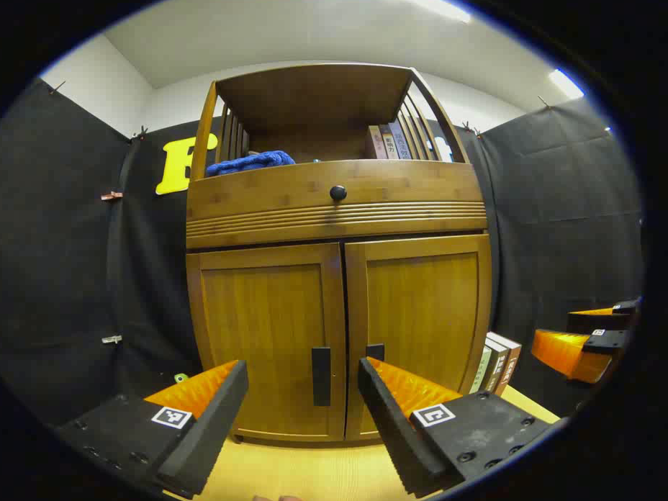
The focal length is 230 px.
Q1. How much distance lies between the spot at pixel x=168, y=357 and the spot at pixel x=481, y=180, point to point (cm)? Number only.
A1. 179.3

Q2. Work out whether the spot at pixel x=481, y=180 or the spot at pixel x=458, y=229 is the more distant one.
A2. spot at pixel x=481, y=180

Q3. From the viewpoint of this shot, is the spot at pixel x=436, y=170 under 21 cm away?
A3. no

Q4. What's the depth to the spot at pixel x=258, y=328 (cm)? Number only.
A4. 35.8

Q5. Estimate the distance from the camera to the spot at pixel x=216, y=179. Use cm. Number only.
A5. 37.7

Q6. Which is nearer to us in this shot, the spot at pixel x=168, y=357 or the spot at pixel x=446, y=132?
A6. spot at pixel x=446, y=132

